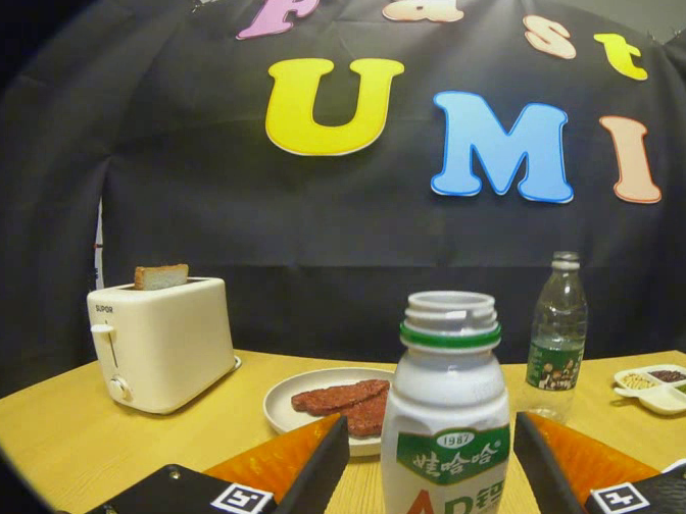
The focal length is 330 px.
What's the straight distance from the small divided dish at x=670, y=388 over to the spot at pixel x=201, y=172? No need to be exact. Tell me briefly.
Roughly 41 inches.
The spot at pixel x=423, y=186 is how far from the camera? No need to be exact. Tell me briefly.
Somewhere near 28 inches.
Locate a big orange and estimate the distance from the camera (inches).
I don't see the big orange anywhere in the frame.
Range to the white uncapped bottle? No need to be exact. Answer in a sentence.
I'd estimate 4 inches.
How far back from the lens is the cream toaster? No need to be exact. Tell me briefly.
Approximately 12 inches.
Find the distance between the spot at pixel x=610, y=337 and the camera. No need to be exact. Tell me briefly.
Depth: 25 inches.
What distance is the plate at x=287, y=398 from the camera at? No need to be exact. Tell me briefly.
About 14 inches.
